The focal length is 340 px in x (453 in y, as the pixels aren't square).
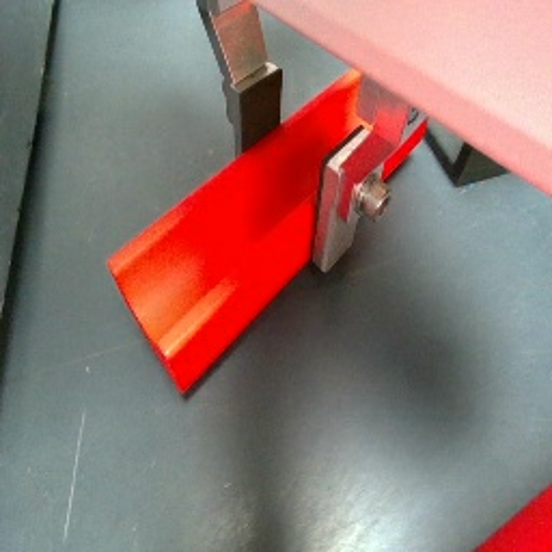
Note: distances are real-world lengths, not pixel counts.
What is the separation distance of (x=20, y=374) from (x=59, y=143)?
3.99 inches

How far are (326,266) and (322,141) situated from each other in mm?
40

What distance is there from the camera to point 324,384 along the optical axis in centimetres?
12.6

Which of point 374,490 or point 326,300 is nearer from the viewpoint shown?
point 374,490

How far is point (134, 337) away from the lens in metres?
0.13

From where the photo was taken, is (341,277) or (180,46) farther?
(180,46)

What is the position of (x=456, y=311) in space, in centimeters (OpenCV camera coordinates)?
(7.9, 1.1, 14.1)

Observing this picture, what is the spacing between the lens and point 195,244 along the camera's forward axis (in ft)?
0.36

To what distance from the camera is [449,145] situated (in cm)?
17.8

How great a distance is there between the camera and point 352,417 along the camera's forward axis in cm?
12.1

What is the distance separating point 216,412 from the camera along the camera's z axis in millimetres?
120

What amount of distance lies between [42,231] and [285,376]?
12.2cm

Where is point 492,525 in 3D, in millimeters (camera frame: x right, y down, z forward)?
(71, 59, 107)

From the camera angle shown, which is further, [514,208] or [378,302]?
[514,208]

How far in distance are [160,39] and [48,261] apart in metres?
0.15

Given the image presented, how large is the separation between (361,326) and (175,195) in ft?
0.33

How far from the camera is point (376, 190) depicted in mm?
106

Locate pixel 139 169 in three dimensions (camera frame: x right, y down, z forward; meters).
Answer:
(-0.067, -0.042, 0.174)

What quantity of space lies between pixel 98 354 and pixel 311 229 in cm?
8.9

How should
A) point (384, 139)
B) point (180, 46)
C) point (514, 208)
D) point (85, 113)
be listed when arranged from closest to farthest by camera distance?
point (384, 139) < point (514, 208) < point (85, 113) < point (180, 46)

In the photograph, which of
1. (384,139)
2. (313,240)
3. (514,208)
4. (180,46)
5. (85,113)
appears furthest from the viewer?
(180,46)

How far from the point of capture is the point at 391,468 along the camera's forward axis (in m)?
0.11

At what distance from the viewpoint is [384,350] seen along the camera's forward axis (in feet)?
0.43
